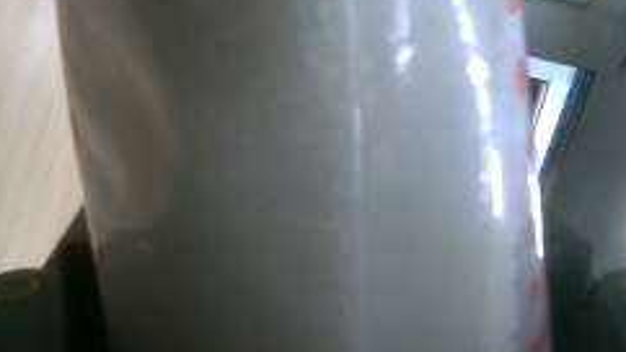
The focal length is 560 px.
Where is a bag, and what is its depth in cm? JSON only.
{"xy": [306, 122], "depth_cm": 5.8}
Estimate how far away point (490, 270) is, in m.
0.064
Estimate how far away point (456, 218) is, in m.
0.062
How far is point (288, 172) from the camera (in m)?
0.059
